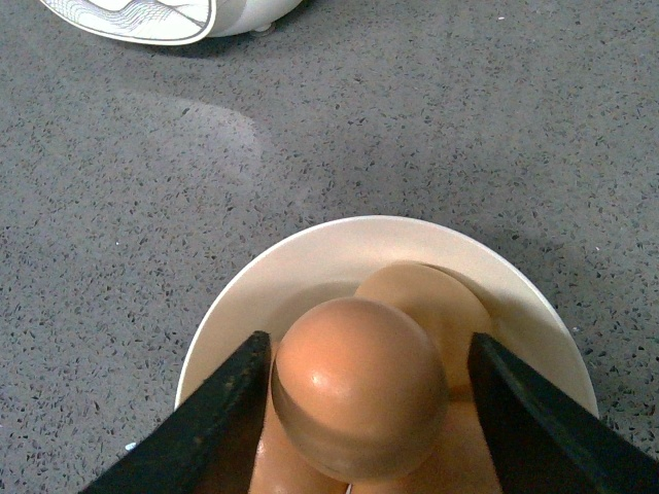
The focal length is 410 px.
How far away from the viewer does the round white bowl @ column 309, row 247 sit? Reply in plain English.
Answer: 14.3 cm, roughly.
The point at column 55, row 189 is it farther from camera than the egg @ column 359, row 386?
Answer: yes
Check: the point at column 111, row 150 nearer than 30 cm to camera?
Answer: yes
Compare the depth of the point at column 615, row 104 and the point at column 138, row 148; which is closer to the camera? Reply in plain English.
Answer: the point at column 615, row 104
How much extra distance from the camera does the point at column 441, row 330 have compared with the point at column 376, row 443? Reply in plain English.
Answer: 4.5 cm.
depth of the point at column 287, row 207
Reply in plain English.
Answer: The camera is 20.8 cm from the point at column 287, row 207.
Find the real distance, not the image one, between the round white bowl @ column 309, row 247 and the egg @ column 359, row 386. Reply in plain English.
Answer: That's roughly 7.3 cm.
